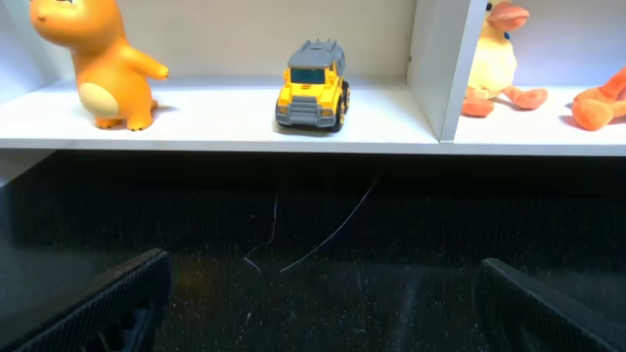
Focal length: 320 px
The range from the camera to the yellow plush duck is 32.8cm.
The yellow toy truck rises 6.6cm from the shelf.
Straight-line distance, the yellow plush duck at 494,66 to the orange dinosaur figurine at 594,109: 9.4cm.
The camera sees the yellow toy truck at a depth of 29.2cm.
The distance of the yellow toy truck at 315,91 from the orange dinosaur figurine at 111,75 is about 19.1cm.
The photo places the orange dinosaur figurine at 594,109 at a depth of 28.6cm.
